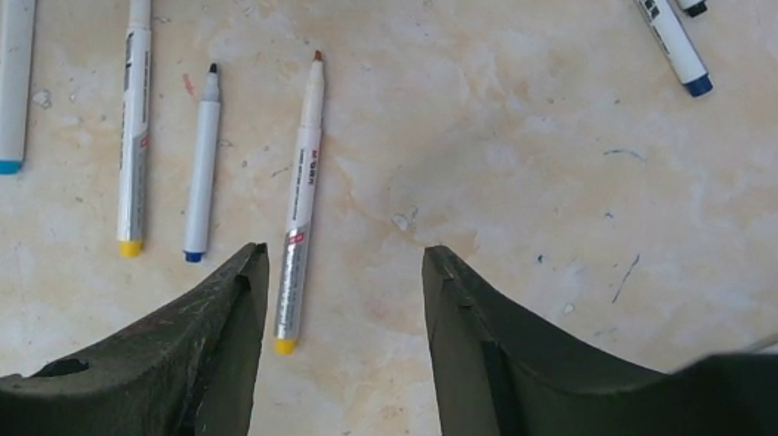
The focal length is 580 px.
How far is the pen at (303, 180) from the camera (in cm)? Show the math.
Physical span ≈ 13.3 cm
Edges: (282, 354), (319, 52)
Span in the image = √((319 − 282)² + (354 − 52)²) = 304 px
Depth = focal length × physical span / span in the image = 580 × 13.3 / 304 = 25.4 cm
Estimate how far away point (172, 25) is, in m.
0.26
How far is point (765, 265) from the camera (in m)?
0.25
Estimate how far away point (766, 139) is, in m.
0.25
